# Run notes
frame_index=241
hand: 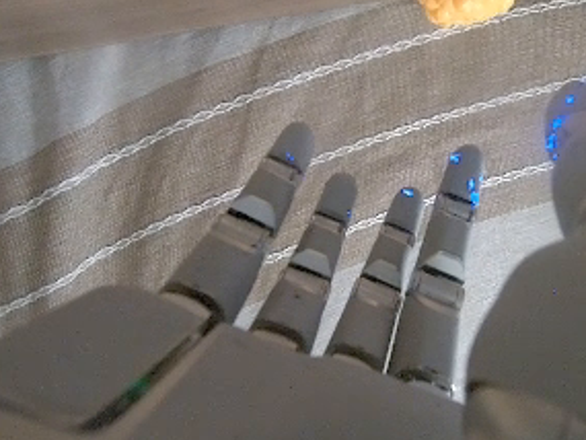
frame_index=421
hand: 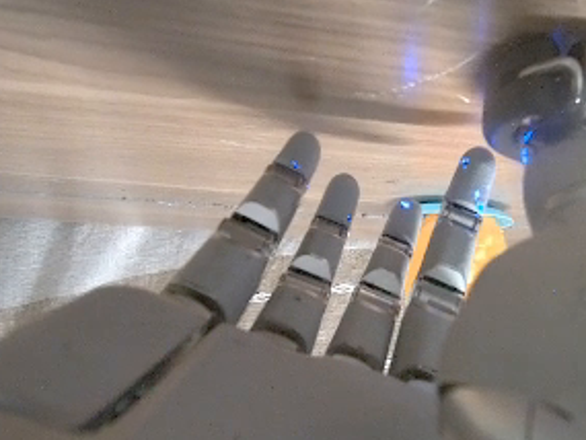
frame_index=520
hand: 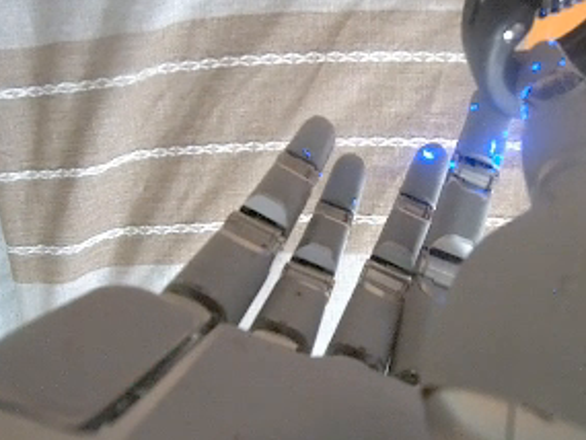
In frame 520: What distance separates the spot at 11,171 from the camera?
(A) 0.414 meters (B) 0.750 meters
(B) 0.750 meters
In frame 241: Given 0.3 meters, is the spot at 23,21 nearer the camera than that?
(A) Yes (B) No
(B) No
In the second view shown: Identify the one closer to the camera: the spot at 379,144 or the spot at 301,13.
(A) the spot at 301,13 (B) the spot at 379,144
(A) the spot at 301,13
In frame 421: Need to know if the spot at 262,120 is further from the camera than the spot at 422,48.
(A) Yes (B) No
(A) Yes
